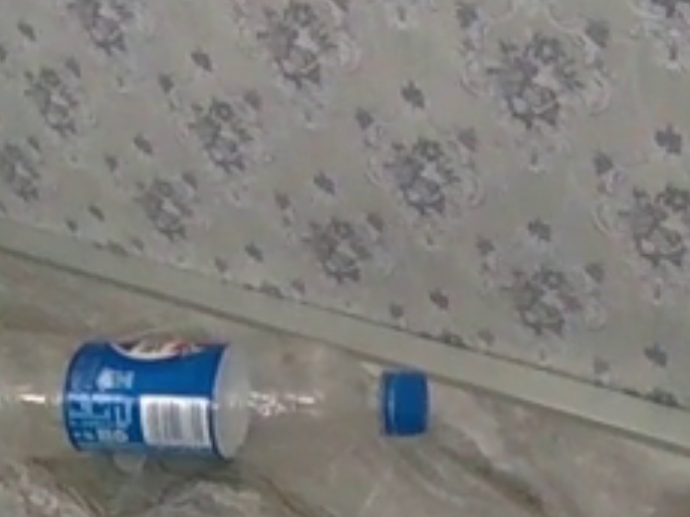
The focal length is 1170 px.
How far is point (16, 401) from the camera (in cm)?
59.0
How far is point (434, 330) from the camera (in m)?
0.638
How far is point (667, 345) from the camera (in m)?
0.556
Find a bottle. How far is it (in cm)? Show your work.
Location: (126, 398)
Edge pixels: (196, 455), (200, 341)
Span in the image = sqrt((200 - 196)**2 + (455 - 341)**2) = 114 px
Real span ~ 5.4 cm
Depth = focal length * real span / span in the image = 1170 * 5.4 / 114 = 55.4 cm
